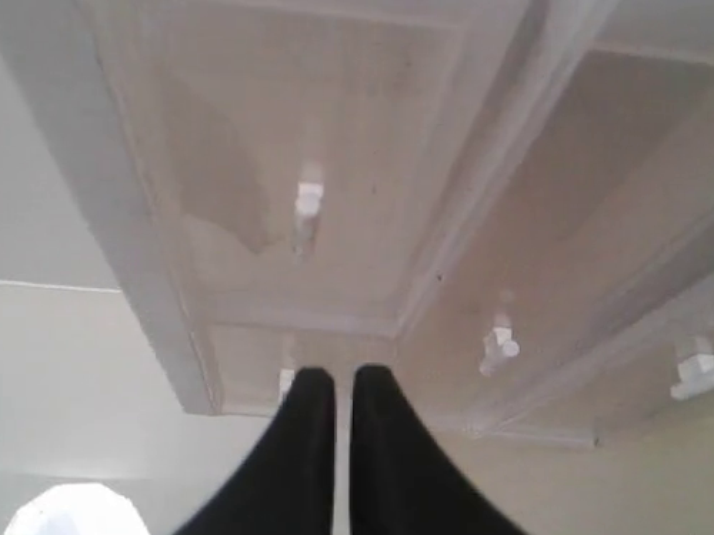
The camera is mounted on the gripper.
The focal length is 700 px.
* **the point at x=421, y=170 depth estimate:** 159 mm
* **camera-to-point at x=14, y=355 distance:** 945 mm
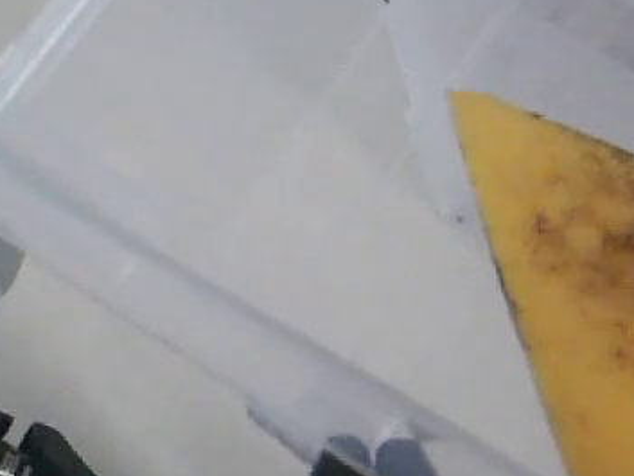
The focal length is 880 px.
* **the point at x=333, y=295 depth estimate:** 354 mm
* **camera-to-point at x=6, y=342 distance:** 393 mm
